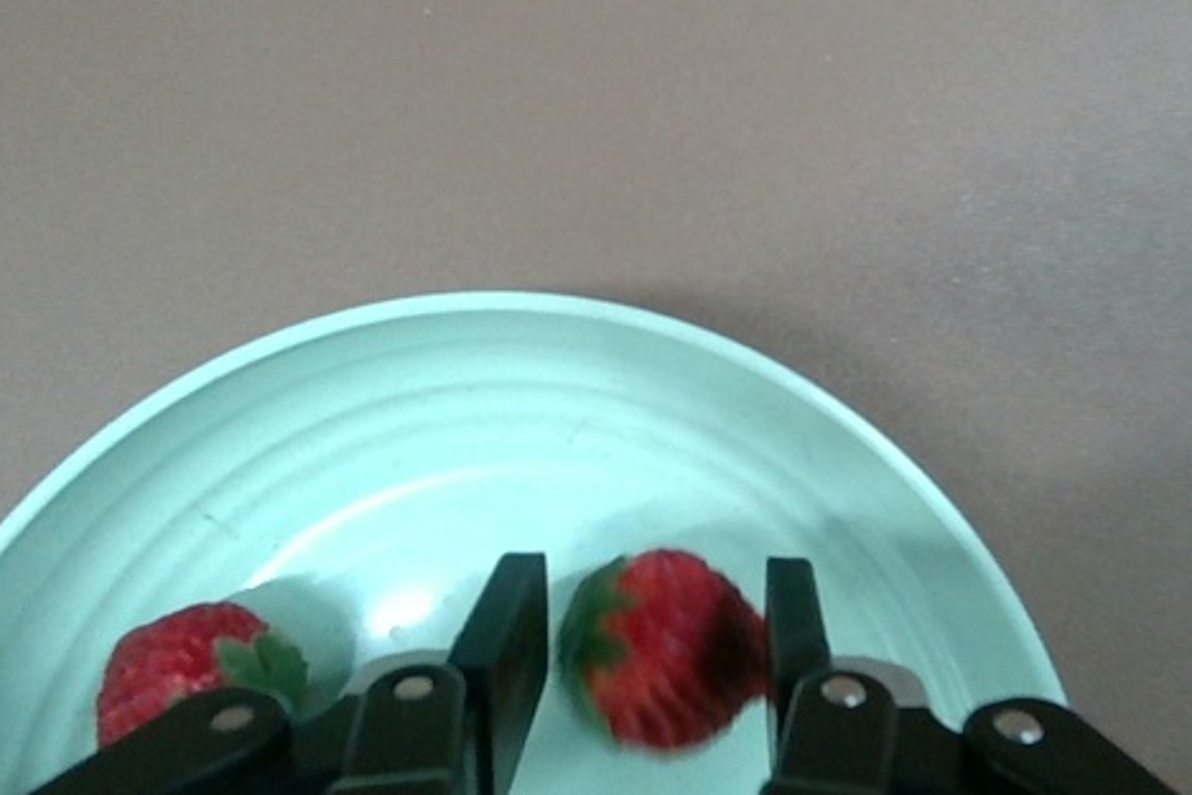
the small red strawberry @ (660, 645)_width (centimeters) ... 2.9
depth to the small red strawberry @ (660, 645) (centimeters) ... 15.1
